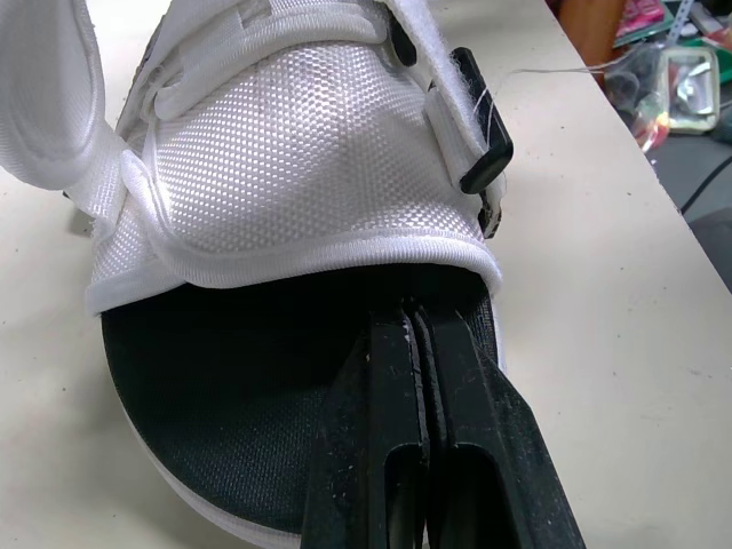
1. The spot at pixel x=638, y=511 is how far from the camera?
The camera is 8.9 centimeters from the spot at pixel x=638, y=511.
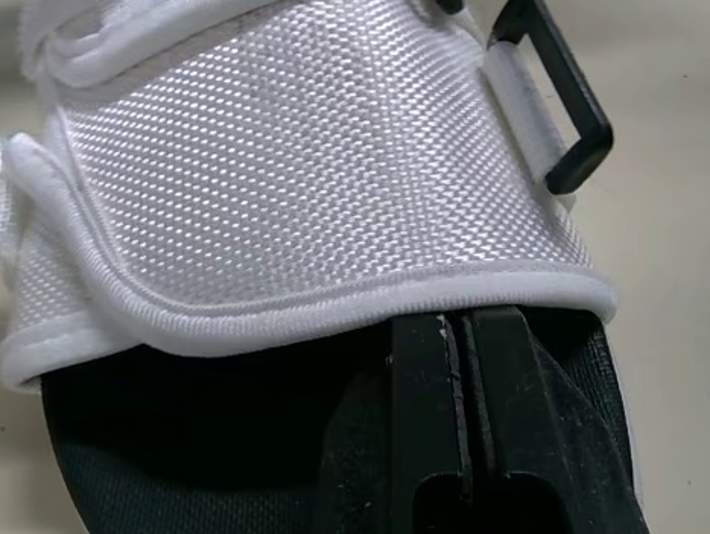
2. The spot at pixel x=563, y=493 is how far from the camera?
The camera is 5.7 centimeters from the spot at pixel x=563, y=493.
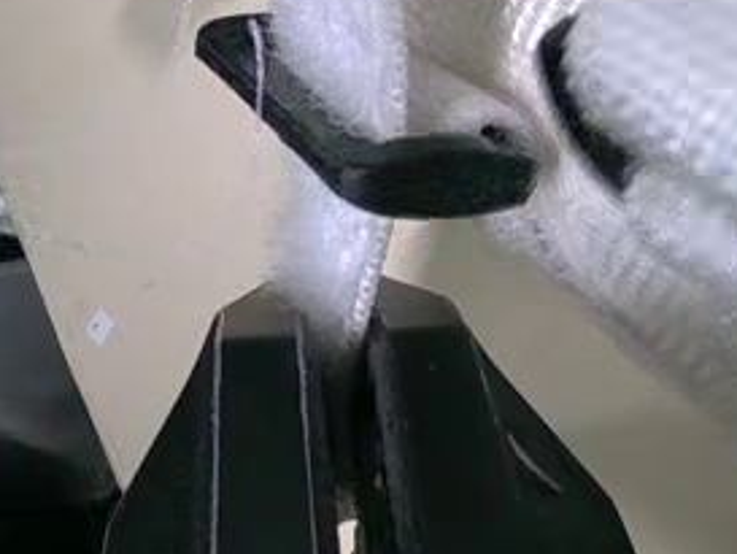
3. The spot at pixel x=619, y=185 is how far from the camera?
The camera is 6.6 centimeters from the spot at pixel x=619, y=185.
